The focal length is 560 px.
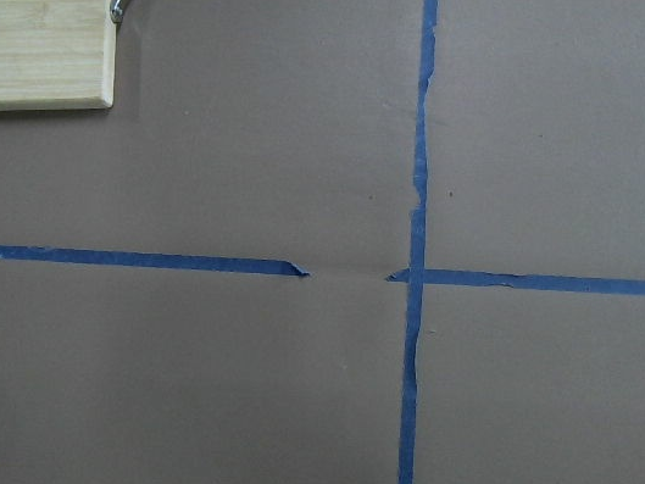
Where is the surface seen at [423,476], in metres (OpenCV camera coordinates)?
(0.067, 0.155, 0.373)

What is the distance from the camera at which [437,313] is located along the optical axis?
385 millimetres

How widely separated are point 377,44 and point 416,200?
0.379 feet

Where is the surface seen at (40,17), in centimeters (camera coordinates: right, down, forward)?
(-20.1, -16.0, 39.6)

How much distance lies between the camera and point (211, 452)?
0.377 m

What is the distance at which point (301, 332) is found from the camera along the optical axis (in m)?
0.385

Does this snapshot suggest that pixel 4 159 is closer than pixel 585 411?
No

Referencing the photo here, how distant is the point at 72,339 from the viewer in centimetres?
38.7

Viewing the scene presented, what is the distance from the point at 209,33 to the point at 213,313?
0.664ft

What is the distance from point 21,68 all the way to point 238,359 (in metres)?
0.256

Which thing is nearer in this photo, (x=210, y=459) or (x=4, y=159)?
(x=210, y=459)

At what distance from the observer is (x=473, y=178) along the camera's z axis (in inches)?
15.52

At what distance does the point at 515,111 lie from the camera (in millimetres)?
399

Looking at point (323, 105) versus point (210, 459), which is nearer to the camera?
point (210, 459)

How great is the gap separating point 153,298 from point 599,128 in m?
0.330

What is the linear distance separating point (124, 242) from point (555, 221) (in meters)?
0.298

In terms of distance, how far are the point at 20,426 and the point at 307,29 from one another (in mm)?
345

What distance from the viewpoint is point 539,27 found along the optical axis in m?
0.405

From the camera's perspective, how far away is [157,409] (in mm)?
381

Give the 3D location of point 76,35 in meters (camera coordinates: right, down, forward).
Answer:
(-0.174, -0.146, 0.394)

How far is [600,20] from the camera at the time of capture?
40.5 cm
